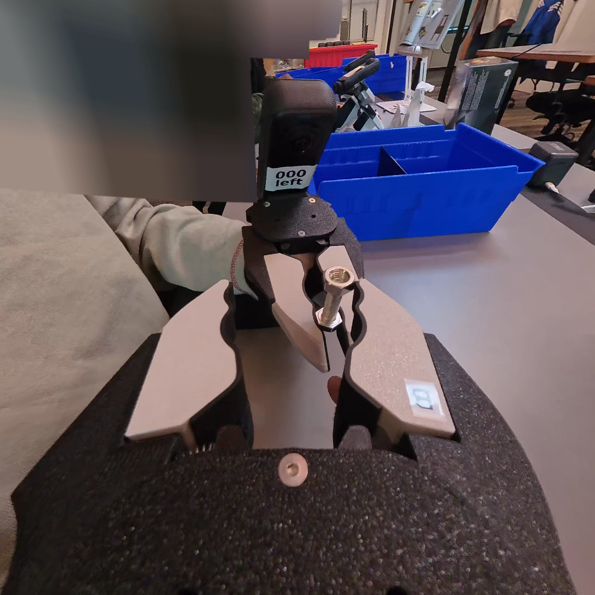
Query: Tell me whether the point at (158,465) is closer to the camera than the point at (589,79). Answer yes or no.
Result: yes
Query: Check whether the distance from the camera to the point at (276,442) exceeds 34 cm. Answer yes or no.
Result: no
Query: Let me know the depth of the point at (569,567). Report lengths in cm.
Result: The point at (569,567) appears at a camera distance of 15.1 cm.
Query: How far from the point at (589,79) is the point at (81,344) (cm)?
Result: The segment joining the point at (81,344) and the point at (589,79) has a length of 247.7 cm.
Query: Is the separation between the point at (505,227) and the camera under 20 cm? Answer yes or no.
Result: no
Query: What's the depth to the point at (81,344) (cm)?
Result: The point at (81,344) appears at a camera distance of 20.3 cm.
